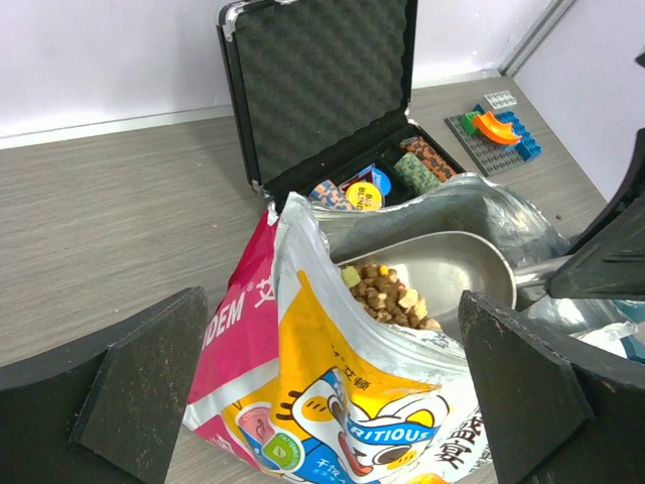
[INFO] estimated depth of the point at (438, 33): 28.4 inches
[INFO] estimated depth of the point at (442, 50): 30.2 inches
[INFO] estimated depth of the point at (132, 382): 3.8 inches
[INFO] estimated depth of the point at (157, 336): 4.4 inches
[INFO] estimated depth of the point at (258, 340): 11.9 inches
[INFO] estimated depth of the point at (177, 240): 20.1 inches
